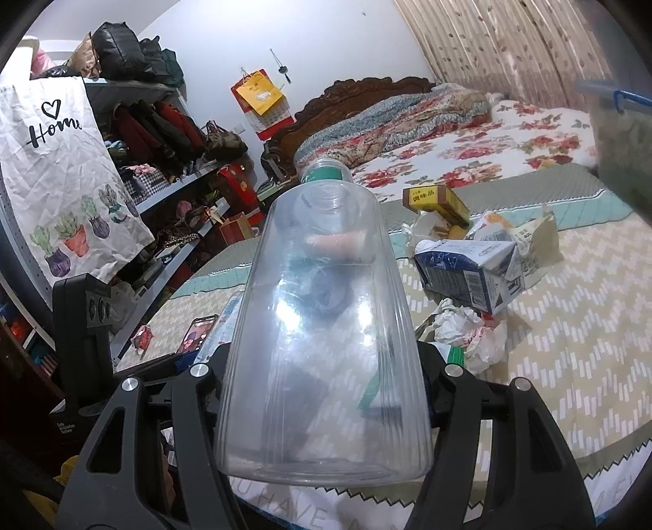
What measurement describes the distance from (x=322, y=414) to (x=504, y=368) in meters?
0.18

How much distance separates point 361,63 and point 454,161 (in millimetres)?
1780

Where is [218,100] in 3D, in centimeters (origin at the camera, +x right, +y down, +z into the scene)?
(-104.0, -155.7, 190.5)

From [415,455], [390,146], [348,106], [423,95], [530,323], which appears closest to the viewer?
[415,455]

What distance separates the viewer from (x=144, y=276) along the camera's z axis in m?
0.99

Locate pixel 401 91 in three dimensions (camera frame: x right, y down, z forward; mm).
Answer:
(712, -1594, 1875)

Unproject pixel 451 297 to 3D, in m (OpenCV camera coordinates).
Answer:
(0.117, 0.033, 0.212)

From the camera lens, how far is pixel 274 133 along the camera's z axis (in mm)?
2093

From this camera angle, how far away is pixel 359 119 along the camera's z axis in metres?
1.82

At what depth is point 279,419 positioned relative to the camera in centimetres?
6.5

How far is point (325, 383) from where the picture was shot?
0.235 feet

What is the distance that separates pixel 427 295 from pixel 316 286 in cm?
20.8

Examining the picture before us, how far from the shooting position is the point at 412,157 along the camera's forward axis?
41.67 inches

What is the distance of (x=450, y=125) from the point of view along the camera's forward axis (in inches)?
46.74

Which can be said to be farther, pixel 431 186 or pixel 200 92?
pixel 200 92

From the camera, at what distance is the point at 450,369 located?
7.5cm

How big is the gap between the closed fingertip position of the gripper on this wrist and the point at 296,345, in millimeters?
49

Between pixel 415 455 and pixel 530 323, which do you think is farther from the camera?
pixel 530 323

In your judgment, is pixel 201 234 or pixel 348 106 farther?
pixel 348 106

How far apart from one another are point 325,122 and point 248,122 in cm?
73.8

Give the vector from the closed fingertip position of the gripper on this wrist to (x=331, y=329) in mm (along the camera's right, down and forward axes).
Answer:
(1, -13, -45)

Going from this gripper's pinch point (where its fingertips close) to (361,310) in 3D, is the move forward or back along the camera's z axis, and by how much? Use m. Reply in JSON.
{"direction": "back", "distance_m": 0.039}

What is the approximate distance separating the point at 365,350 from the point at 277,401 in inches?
1.31

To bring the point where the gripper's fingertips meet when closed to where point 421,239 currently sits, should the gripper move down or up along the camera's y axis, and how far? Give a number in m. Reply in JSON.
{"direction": "up", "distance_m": 0.063}

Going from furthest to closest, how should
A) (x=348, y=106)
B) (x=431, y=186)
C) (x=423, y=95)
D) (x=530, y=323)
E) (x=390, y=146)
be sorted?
(x=348, y=106)
(x=423, y=95)
(x=390, y=146)
(x=431, y=186)
(x=530, y=323)

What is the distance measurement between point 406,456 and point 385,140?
4.965 feet

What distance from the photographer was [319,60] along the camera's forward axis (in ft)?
5.81
